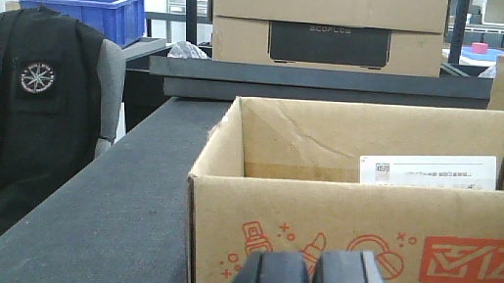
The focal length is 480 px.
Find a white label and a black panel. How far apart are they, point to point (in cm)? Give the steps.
White label: pixel (428, 172), depth ≈ 35.7 cm
Black panel: pixel (329, 45), depth ≈ 97.3 cm
Difference in the image plane ≈ 22.6 cm
Depth difference = 97.3 − 35.7 = 61.6 cm
Straight-line distance = √(difference in the image plane² + depth difference²) = √(22.6² + 61.6²) = 65.6 cm
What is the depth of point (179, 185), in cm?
58.0
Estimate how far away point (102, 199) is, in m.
0.539
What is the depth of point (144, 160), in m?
0.665
